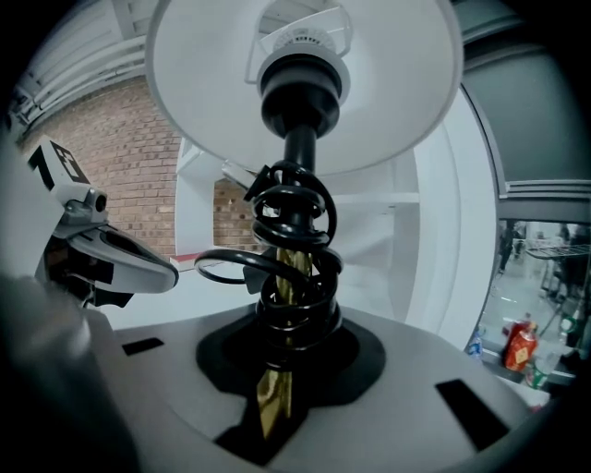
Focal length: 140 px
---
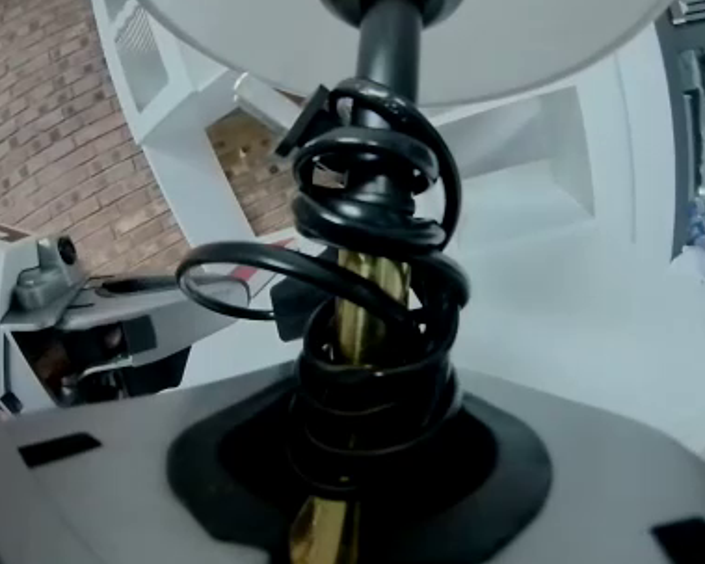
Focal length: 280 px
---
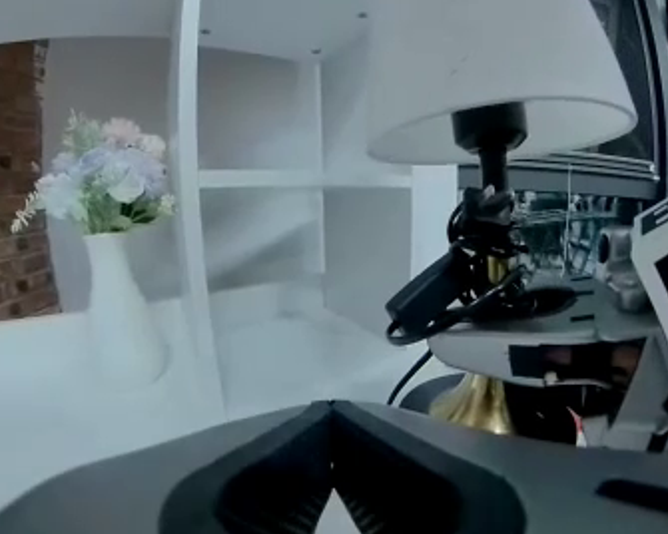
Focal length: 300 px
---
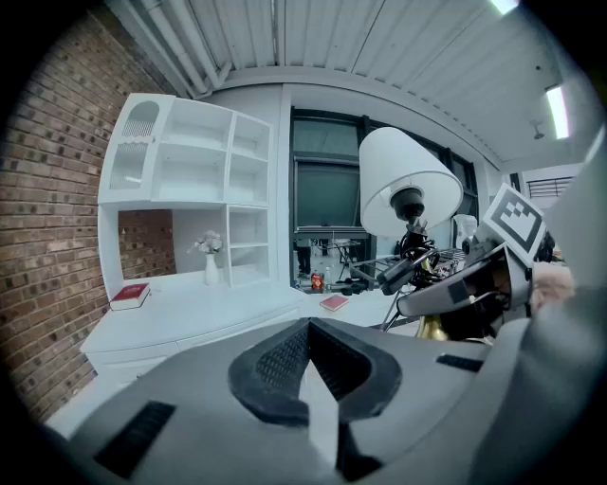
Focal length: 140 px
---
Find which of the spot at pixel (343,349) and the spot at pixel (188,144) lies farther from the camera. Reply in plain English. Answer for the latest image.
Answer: Of the two, the spot at pixel (343,349) and the spot at pixel (188,144), the farther is the spot at pixel (188,144).
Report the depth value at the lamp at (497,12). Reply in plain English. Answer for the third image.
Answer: The lamp at (497,12) appears at a camera distance of 3.5 inches.
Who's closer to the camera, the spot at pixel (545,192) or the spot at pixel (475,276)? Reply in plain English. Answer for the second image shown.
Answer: Of the spot at pixel (545,192) and the spot at pixel (475,276), nearest the camera position is the spot at pixel (475,276).
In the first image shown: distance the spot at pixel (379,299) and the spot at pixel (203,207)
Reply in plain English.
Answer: distance from the spot at pixel (379,299) to the spot at pixel (203,207) is roughly 37.6 inches
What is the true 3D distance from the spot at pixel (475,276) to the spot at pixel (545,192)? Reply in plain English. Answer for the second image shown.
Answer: The vector from the spot at pixel (475,276) to the spot at pixel (545,192) has a length of 12.4 inches.
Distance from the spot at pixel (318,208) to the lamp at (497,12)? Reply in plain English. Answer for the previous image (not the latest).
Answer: The lamp at (497,12) and the spot at pixel (318,208) are 21.9 inches apart.
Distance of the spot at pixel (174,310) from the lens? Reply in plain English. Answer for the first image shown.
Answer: From where the picture was taken, the spot at pixel (174,310) is about 10.0 inches away.
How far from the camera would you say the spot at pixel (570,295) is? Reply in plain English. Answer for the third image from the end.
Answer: The picture puts the spot at pixel (570,295) at a depth of 12.7 inches.
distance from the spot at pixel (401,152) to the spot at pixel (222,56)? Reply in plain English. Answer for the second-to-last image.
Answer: Between the spot at pixel (401,152) and the spot at pixel (222,56), the distance is 16.1 inches.
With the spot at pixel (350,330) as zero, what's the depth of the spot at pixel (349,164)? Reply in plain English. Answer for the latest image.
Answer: The additional distance from the camera to the spot at pixel (349,164), beyond the spot at pixel (350,330), is 54.4 inches.
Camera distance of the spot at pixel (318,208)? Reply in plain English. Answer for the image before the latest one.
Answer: The spot at pixel (318,208) sits 24.9 inches from the camera.
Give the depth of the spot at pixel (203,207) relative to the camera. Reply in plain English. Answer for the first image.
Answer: The camera sees the spot at pixel (203,207) at a depth of 29.6 inches.
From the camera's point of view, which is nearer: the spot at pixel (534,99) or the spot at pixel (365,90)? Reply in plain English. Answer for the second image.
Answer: Of the two, the spot at pixel (534,99) and the spot at pixel (365,90), the one nearest the camera is the spot at pixel (365,90).
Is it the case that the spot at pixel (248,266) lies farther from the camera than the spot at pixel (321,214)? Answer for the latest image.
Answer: nope
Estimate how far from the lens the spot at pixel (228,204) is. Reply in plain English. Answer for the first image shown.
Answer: The spot at pixel (228,204) lies at roughly 37.1 inches from the camera.
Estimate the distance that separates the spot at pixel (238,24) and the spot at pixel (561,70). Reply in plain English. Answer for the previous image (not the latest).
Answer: The estimated distance from the spot at pixel (561,70) to the spot at pixel (238,24) is 16.2 inches.
